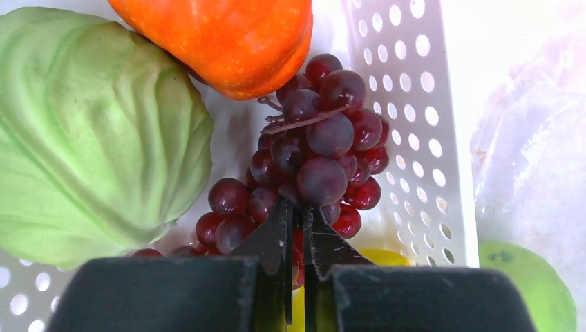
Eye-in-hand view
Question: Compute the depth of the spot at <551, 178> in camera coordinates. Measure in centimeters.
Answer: 25 cm

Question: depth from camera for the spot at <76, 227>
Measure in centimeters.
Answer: 10 cm

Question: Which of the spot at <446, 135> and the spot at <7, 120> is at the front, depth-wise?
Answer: The spot at <7, 120>

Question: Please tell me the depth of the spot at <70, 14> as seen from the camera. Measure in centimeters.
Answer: 10 cm

